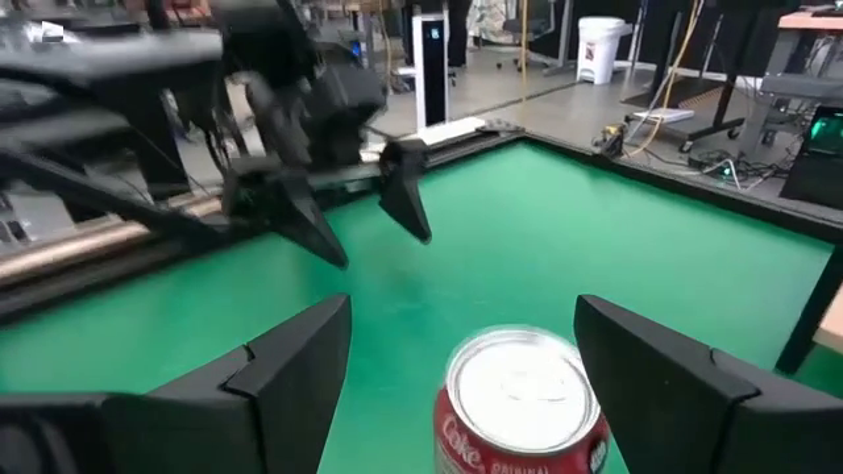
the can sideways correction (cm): 2 to the right
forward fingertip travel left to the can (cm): 2
